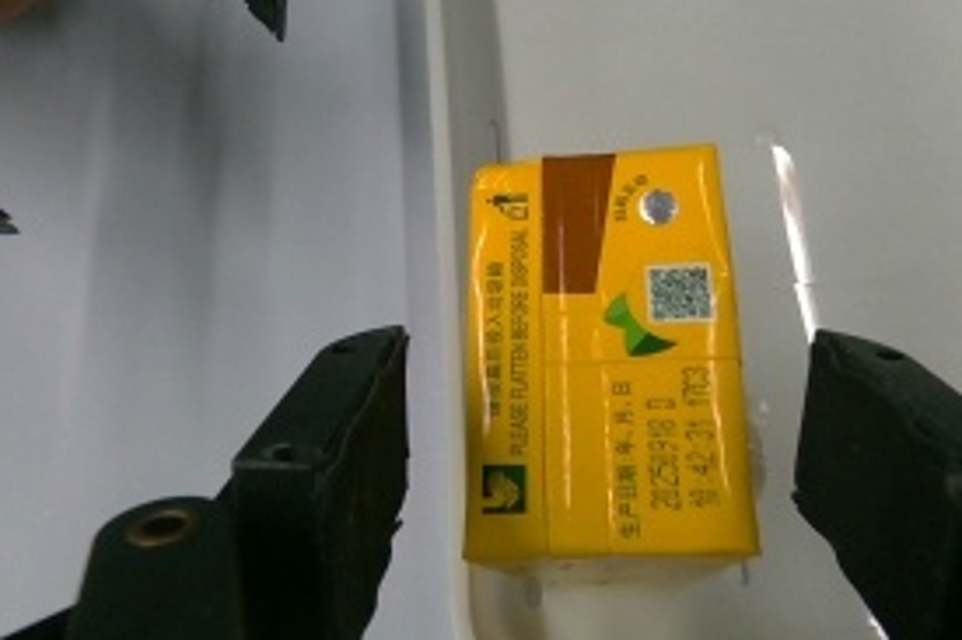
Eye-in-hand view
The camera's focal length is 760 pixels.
I'd like to know the width of the carton.
4.0 centimetres.
how long is the thing, the carton
6.3 centimetres.
